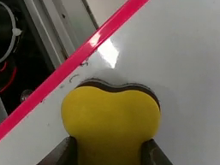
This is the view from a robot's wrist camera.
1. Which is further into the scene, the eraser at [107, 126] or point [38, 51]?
Point [38, 51], by depth.
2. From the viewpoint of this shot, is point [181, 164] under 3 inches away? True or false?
false
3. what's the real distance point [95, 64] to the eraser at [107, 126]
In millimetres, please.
Looks like 28 millimetres.
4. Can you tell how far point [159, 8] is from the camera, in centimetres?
13.5 centimetres, roughly.
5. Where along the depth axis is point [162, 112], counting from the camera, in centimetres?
It's roughly 14.7 centimetres from the lens.
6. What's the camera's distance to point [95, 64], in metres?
Roughly 0.146 metres.
